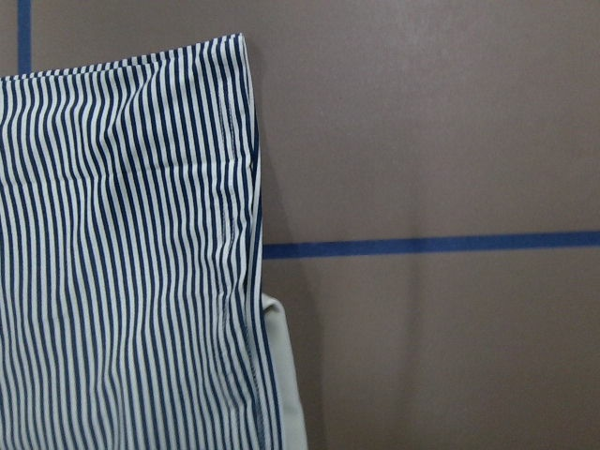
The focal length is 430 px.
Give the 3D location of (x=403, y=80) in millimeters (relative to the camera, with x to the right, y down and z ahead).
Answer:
(66, -93, 281)

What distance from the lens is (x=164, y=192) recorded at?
28.2 cm

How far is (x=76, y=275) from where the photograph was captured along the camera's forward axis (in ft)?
0.922

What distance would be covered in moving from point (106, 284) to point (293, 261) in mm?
123

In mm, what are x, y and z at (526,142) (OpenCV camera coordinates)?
(142, -51, 274)

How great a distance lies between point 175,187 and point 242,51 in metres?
0.099

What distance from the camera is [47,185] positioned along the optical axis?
0.944 feet

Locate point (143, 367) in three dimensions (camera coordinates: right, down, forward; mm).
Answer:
(-99, 91, 272)

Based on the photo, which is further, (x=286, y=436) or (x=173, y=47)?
(x=173, y=47)

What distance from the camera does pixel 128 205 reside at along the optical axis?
28.2cm

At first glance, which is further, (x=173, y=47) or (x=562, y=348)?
(x=173, y=47)

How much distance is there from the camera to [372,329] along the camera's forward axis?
273 millimetres

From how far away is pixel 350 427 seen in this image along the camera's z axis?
0.270 meters

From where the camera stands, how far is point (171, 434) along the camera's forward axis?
0.268m

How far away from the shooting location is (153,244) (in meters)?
0.281

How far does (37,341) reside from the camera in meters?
0.280

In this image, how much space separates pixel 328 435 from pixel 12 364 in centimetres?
20.9

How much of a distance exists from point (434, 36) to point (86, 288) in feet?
0.915

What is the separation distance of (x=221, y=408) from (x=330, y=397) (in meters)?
0.068

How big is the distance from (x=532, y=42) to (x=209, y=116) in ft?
0.701
